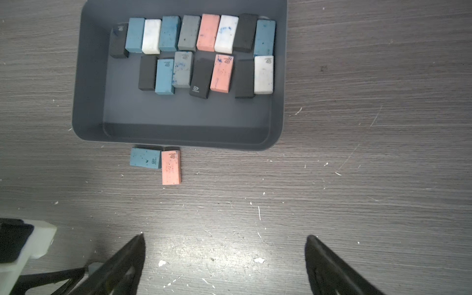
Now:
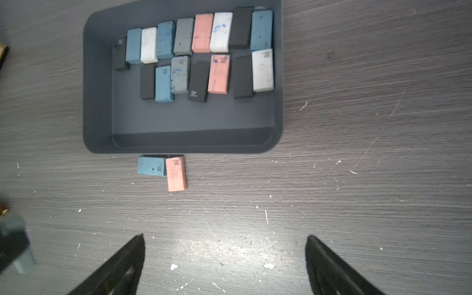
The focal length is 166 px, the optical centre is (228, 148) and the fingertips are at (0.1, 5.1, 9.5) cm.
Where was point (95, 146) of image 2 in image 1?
[83, 133]
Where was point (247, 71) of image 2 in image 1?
[249, 73]
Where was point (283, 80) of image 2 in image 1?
[284, 86]
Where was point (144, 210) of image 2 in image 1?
[133, 203]
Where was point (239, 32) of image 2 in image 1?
[243, 37]
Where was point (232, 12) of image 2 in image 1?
[238, 17]
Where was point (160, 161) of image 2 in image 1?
[155, 154]
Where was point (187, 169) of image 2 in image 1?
[183, 164]
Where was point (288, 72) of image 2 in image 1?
[287, 79]
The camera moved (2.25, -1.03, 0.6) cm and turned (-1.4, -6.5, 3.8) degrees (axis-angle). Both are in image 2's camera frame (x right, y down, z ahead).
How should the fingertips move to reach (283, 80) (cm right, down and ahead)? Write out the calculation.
Match in image 1: (284, 86)
Lens distortion: small
Corrected for the turn = (284, 86) rotated by (1.4, 6.5, -3.8) degrees = (302, 74)
Shift in x = 302 - 283 = 19 px
Pixels from centre = 302 - 228 = 74 px
Depth = (focal length · move right - pixels from centre · move ahead) / shift = (166 · 2.25 - 74 · 0.6) / 19 = (373.5 - 44.4) / 19 = 329.1 / 19 = 17.3 cm
Right of the camera ≈ 5.8 cm
Down from the camera ≈ -6.6 cm
From the fingertips = (right, down, depth) - fingertips = (5.8, -6.6, 17.3) - (0.1, 5.1, 9.5) = (5.7, -11.7, 7.8) cm
Between the fingers? no
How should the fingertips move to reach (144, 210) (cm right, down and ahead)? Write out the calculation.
Match in image 1: (133, 203)
Lens distortion: small
Corrected for the turn = (133, 203) rotated by (1.4, 6.5, -3.8) degrees = (161, 201)
Shift in x = 161 - 144 = 17 px
Pixels from centre = 161 - 228 = -67 px
Depth = (focal length · move right - pixels from centre · move ahead) / shift = (166 · 2.25 - (-67) · 0.6) / 17 = (373.5 - (-40.2)) / 17 = 413.7 / 17 = 24.3 cm
Right of the camera ≈ -12.3 cm
Down from the camera ≈ 8.5 cm
From the fingertips = (right, down, depth) - fingertips = (-12.3, 8.5, 24.3) - (0.1, 5.1, 9.5) = (-12.4, 3.4, 14.8) cm
Between the fingers? no
